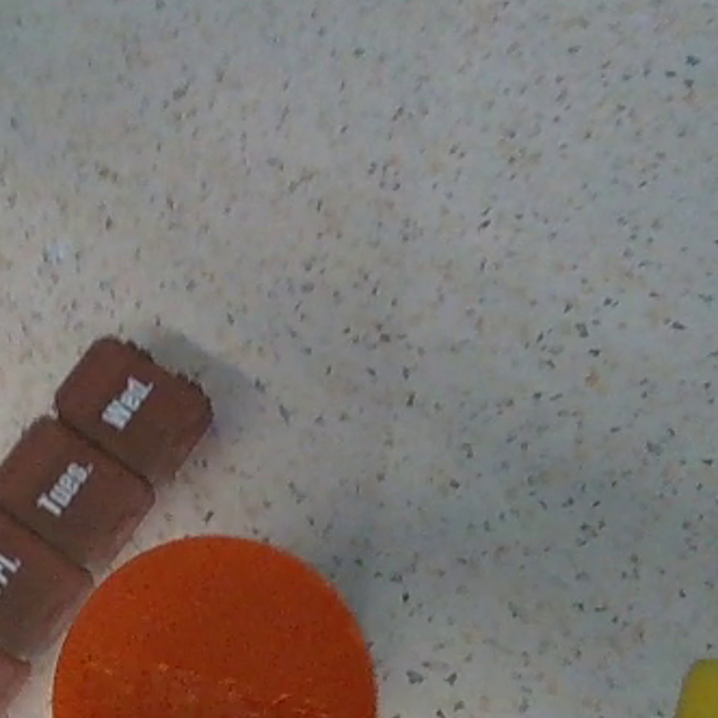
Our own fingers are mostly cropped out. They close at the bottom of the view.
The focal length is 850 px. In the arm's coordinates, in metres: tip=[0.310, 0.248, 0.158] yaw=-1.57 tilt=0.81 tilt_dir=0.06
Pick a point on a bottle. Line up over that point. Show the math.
Bottle: pixel (215, 703)
Spot straight below the gripper: (264, 703)
Offset right in the image ≈ -0.007 m
Offset up in the image ≈ 0.000 m
Image right, in the arm's axes = (cos(yaw), sin(yaw)) = (cos(-1.57), sin(-1.57)) = (0.001, -1.000)
Image up, in the arm's axes = (-sin(yaw), cos(yaw)) = (1.000, 0.001)
Move = offset right × image right + offset up × image up = -0.007 × (0.001, -1.000) + 0.000 × (1.000, 0.001) = (0.000, 0.007) m
New position = tip + move = (0.310, 0.248) + (0.000, 0.007) = (0.310, 0.255) m
Distance to move = √(0.000² + 0.007²) = 0.007 m
Lined up before the move (within 0.02 m)? 0.007 < 0.02, so yes
